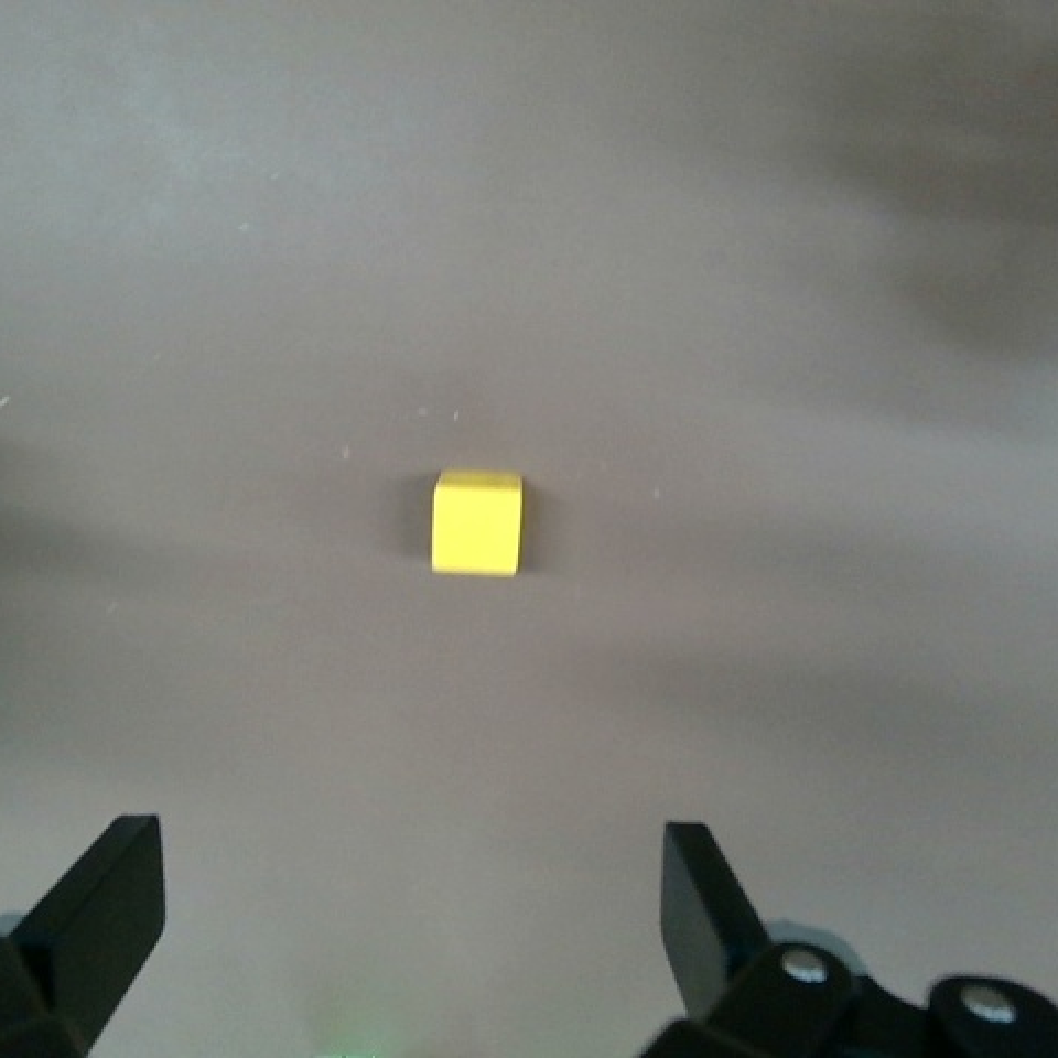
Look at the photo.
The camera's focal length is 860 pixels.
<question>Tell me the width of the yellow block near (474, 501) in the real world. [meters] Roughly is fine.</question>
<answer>About 0.05 m</answer>
